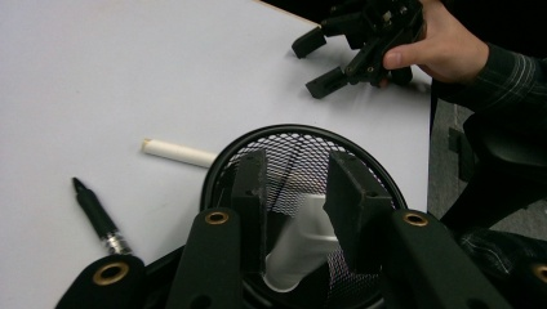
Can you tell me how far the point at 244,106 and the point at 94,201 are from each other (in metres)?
0.16

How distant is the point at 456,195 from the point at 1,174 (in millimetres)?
1340

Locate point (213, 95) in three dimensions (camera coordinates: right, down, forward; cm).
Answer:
(-6.1, -6.0, 28.6)

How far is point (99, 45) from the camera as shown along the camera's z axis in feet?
0.98

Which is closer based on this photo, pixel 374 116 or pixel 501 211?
pixel 374 116

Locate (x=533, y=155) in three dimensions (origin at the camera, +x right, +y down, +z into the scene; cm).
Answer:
(28.2, 0.0, 30.1)

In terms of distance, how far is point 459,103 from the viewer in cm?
31.9

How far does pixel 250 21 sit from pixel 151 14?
129mm

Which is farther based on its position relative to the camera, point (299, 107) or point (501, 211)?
point (501, 211)

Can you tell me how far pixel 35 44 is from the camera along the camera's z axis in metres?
0.28

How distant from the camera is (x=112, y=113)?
0.812 feet

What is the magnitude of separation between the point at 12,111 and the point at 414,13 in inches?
14.34

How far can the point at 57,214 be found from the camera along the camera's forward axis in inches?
7.39

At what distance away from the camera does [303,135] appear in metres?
0.14

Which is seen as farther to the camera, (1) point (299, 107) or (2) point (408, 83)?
(2) point (408, 83)

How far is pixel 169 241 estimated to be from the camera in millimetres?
192

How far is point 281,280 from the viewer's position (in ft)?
0.55

